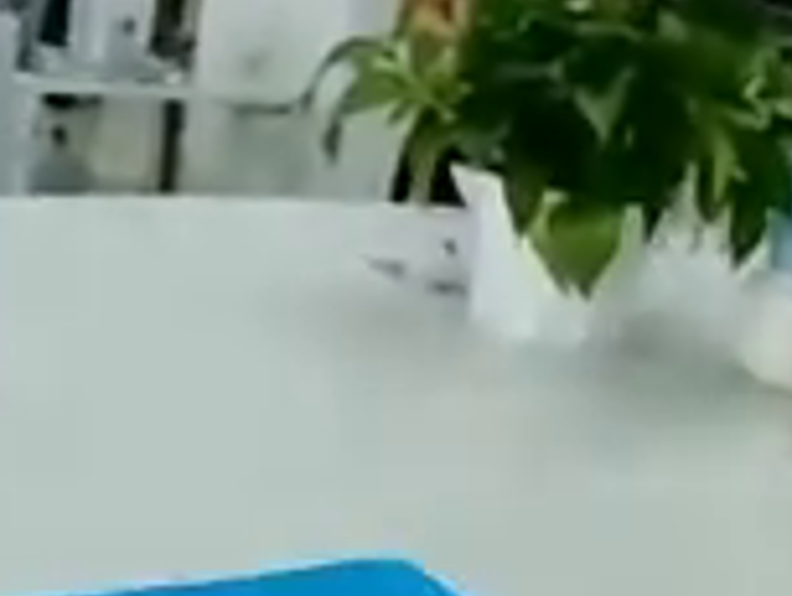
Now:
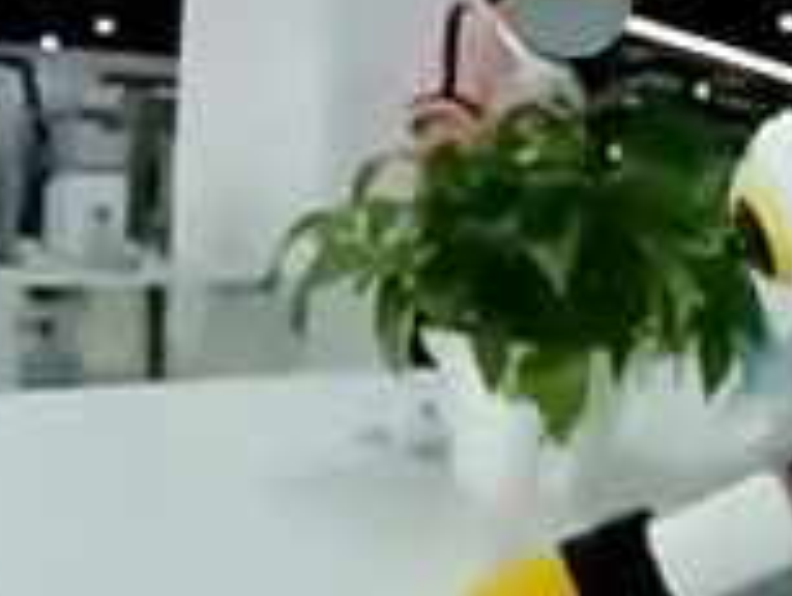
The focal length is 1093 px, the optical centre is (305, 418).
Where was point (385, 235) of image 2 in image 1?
[427, 69]
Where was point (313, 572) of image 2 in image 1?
[328, 400]
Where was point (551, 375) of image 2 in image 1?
[582, 225]
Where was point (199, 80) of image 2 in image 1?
out of view
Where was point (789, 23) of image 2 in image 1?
out of view
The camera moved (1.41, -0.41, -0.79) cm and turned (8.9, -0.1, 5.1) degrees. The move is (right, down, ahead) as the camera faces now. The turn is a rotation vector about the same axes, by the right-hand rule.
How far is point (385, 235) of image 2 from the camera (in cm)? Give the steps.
Match in image 1: (427, 69)
Lens distortion: too large to triangulate
Estimated depth: about 83.5 cm
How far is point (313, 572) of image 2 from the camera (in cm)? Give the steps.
Match in image 1: (328, 400)
Lens distortion: small
With the camera's turn undone = (328, 400) rotated by (-8.9, 0.1, -5.1) degrees = (336, 568)
Shift in x = 336 - 313 = 23 px
Pixels from centre = 336 - 305 = 31 px
Depth = (focal length * move right - pixels from centre * move ahead) / shift = (1093 * 1.41 - 31 * (-0.79)) / 23 = (1541.13 - (-24.49)) / 23 = 1565.62 / 23 = 68.1 cm
